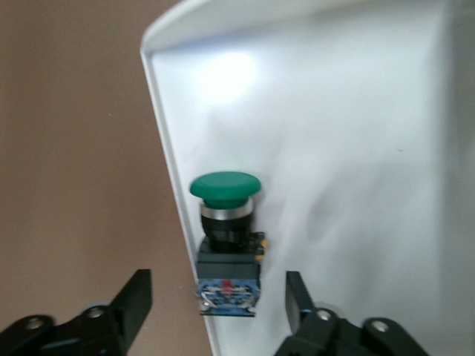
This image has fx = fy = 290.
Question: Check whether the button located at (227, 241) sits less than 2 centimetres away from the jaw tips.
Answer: no

